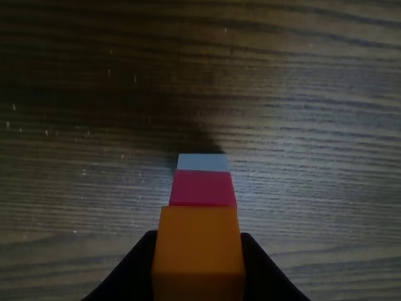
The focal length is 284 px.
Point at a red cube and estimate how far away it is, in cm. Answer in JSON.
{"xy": [200, 190], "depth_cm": 11.7}
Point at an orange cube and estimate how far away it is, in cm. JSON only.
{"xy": [196, 243], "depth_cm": 8.4}
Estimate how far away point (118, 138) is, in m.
0.151
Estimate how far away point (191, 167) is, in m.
0.136
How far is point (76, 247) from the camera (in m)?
0.177
